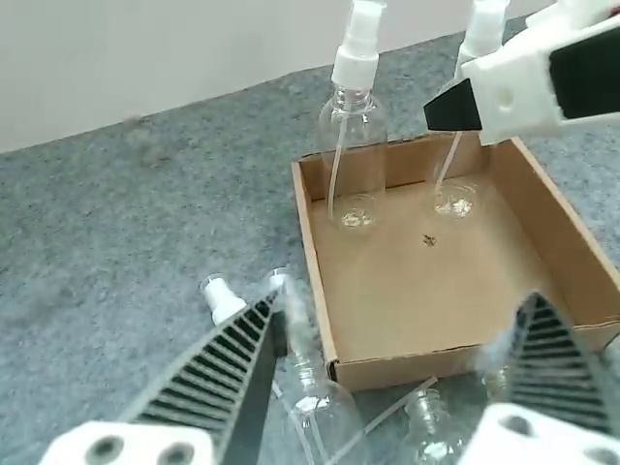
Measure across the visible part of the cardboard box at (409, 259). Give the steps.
Actual span ~ 15.3 cm
Edges: (310, 277), (586, 229)
Span in the image = sqrt((586 - 310)**2 + (277 - 229)**2) = 280 px
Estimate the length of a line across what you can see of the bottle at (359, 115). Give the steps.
Actual span ~ 3.8 cm
Edges: (320, 115), (385, 115)
Span in the image = 385 - 320 = 65 px
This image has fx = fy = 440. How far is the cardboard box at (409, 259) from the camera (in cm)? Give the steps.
Distance from the camera = focal length * actual span / span in the image = 440 * 15.3 / 280 = 24.0 cm
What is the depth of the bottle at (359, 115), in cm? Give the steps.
Distance from the camera = focal length * actual span / span in the image = 440 * 3.8 / 65 = 25.7 cm
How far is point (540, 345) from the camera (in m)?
0.097
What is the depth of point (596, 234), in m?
0.286
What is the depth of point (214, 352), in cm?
10.2
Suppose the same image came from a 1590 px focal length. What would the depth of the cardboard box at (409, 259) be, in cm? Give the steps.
Distance from the camera = focal length * actual span / span in the image = 1590 * 15.3 / 280 = 86.9 cm
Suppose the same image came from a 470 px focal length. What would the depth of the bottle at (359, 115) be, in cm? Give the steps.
Distance from the camera = focal length * actual span / span in the image = 470 * 3.8 / 65 = 27.5 cm
